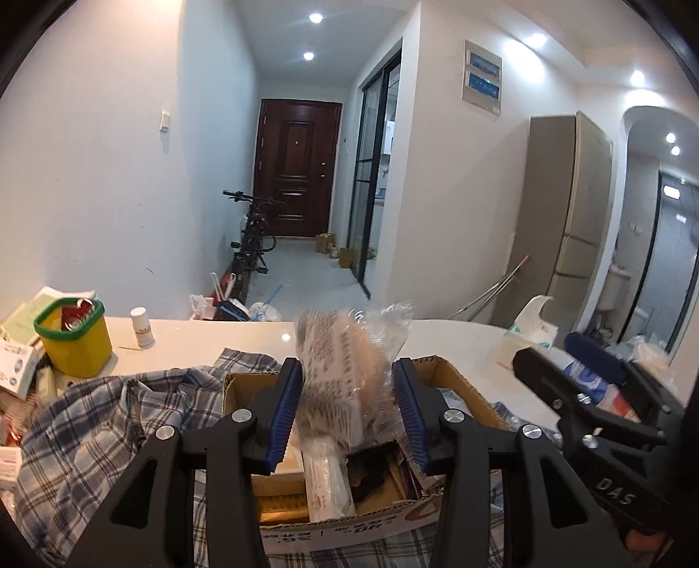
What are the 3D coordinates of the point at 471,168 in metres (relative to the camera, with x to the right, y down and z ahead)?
(0.765, -0.794, 1.426)

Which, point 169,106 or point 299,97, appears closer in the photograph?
point 169,106

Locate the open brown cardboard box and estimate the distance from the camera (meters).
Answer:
(454, 385), 0.235 meters

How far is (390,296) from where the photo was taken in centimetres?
170.3

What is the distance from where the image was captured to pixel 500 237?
1.673 metres

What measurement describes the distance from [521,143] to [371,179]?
1399 mm

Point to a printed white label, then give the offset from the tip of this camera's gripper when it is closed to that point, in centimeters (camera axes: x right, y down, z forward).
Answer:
[344, 372], offset (-0.2, -0.1, -1.4)

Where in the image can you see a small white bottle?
(142, 328)

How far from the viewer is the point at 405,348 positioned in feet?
1.476

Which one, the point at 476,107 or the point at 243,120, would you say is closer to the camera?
the point at 476,107

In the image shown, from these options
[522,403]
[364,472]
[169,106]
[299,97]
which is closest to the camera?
[364,472]

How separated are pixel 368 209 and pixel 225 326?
2.265 meters

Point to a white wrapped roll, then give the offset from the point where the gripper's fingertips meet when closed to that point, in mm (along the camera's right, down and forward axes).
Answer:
(328, 485), offset (-14, 95, 19)

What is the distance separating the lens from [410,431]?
0.081 m

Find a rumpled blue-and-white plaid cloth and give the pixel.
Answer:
(88, 432)

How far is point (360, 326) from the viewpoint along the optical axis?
5.03 inches

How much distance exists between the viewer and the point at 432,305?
1795mm

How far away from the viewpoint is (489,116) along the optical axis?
127.8 centimetres

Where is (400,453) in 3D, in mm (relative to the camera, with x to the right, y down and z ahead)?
(48, 147, 216)

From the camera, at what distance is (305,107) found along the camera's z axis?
126.73 inches

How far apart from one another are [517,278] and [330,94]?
3536 millimetres

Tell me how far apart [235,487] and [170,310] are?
1442 mm
